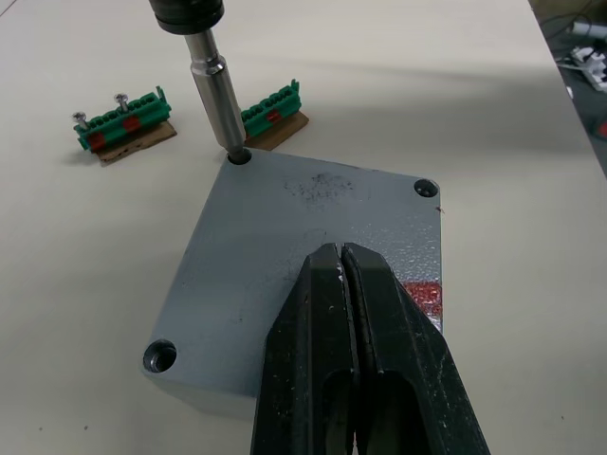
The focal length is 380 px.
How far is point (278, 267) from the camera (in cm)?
9.9
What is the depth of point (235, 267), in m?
0.101
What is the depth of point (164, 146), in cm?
20.8
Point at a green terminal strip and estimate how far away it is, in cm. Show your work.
Position in the image: (283, 103)
Edges: (266, 98), (279, 119)
Apparent size = sqrt((279 - 266)^2 + (119 - 98)^2) = 25 px
Actual size: about 1.3 cm
Distance = focal length * actual size / apparent size = 380 * 1.3 / 25 = 19.8 cm
